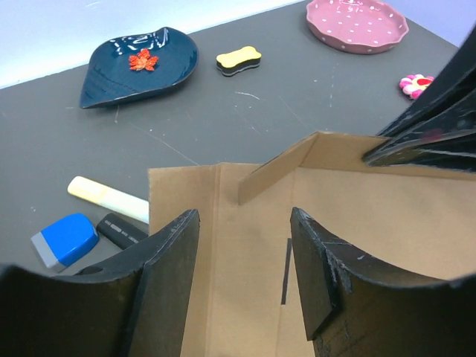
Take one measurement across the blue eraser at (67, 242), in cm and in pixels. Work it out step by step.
Real size ≈ 4.4 cm
Edges: (55, 223), (78, 258)
Size in pixels = sqrt((78 - 55)^2 + (258 - 223)^2) = 42 px
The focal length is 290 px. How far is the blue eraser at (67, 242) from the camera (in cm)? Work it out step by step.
Depth = focal length * real size / size in pixels = 290 * 4.4 / 42 = 30.4 cm
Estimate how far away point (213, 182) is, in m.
0.213
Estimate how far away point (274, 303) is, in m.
0.228
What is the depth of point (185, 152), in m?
0.385
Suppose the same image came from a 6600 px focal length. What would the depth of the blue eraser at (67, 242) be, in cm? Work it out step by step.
Depth = focal length * real size / size in pixels = 6600 * 4.4 / 42 = 691.4 cm
